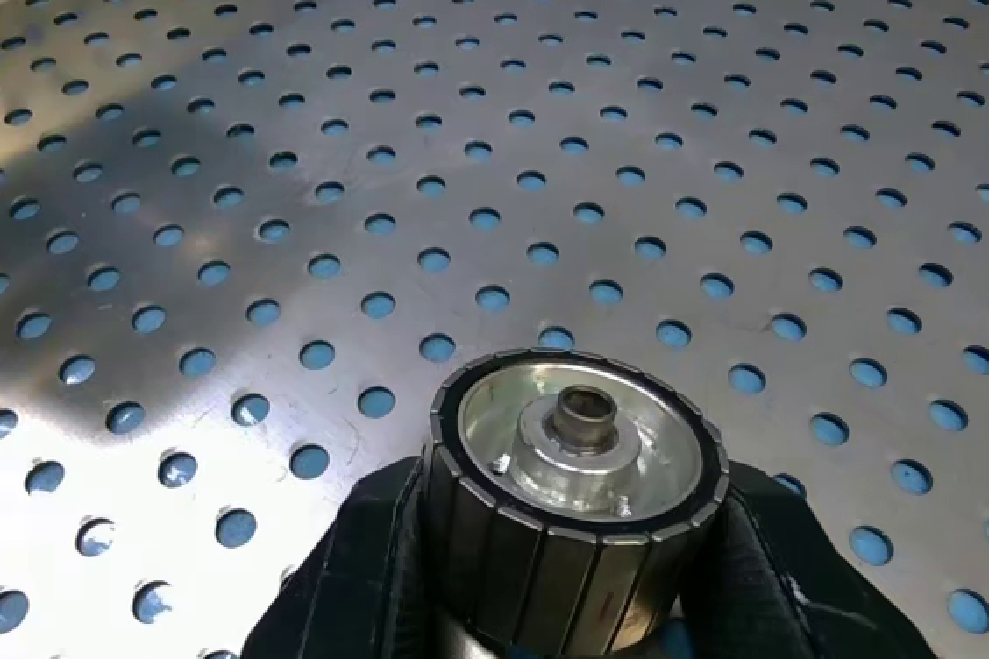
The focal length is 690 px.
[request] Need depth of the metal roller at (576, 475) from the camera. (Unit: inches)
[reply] 3 in.
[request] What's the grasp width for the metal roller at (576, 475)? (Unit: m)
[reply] 0.03 m.
